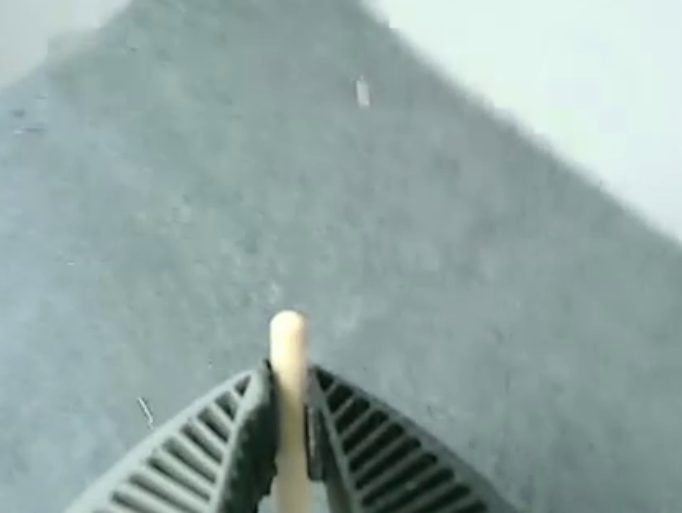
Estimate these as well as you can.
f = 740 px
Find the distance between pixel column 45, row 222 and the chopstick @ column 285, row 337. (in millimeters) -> 289mm
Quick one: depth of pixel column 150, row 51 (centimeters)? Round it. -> 45cm
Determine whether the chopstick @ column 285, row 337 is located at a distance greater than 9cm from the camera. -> yes
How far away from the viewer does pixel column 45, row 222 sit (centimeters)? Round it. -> 38cm
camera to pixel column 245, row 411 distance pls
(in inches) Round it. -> 4in
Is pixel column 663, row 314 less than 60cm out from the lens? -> yes
